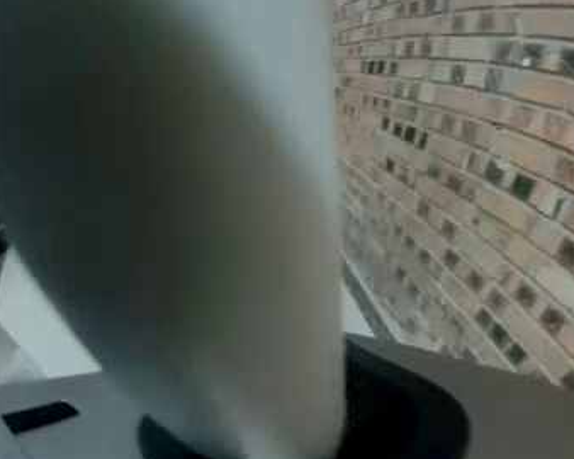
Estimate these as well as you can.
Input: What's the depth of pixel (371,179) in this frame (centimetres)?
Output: 89.1 centimetres
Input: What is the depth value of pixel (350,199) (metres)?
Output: 1.067 metres
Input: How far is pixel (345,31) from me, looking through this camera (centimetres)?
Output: 87.8 centimetres
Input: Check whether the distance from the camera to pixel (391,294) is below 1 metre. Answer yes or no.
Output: yes
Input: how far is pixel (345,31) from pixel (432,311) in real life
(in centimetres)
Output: 111.4 centimetres
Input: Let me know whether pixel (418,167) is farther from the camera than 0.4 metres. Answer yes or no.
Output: yes
